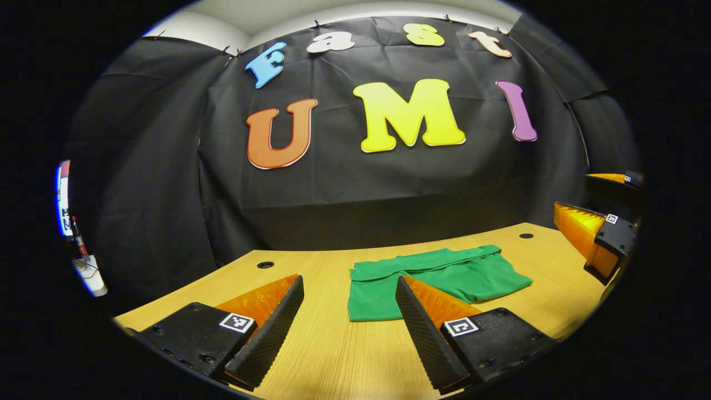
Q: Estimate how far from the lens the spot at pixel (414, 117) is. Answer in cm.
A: around 49.0 centimeters
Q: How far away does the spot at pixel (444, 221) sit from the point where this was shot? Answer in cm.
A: around 51.9 centimeters
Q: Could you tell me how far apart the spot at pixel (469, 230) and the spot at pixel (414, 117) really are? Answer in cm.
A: around 46.6 centimeters
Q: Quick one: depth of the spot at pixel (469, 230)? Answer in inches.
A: around 20.2 inches
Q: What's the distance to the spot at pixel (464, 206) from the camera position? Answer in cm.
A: around 50.2 centimeters
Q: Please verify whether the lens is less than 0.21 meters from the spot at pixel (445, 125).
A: no
